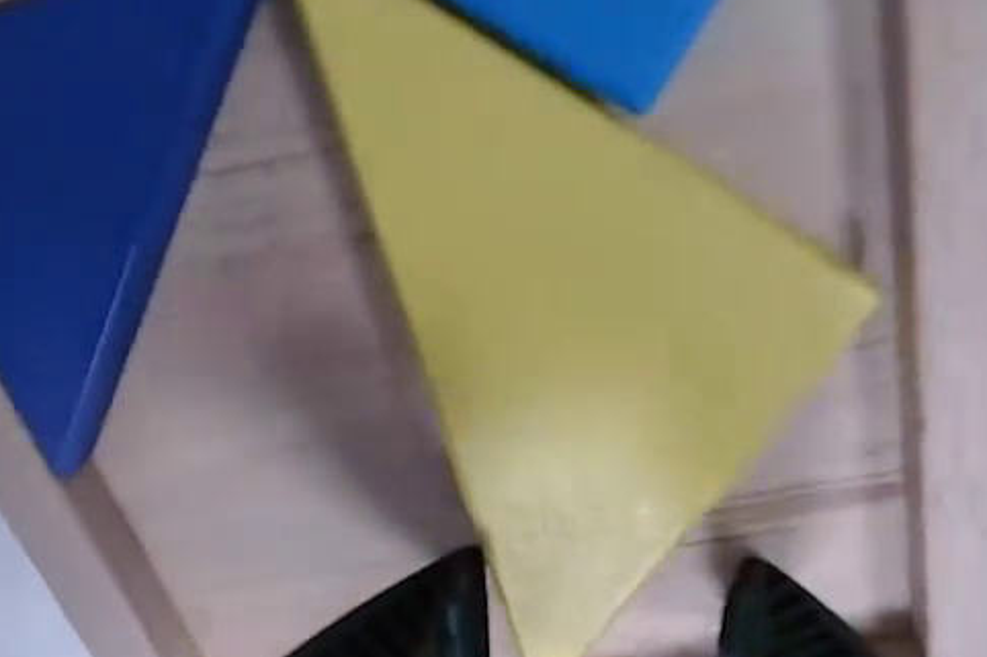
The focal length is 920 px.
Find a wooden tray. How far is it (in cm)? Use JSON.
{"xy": [967, 258], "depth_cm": 10.0}
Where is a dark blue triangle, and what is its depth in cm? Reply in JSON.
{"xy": [35, 174], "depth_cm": 10.2}
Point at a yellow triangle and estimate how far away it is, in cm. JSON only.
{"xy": [588, 340], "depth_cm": 10.6}
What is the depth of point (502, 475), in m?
0.115
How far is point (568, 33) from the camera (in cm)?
9.0
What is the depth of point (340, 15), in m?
0.091
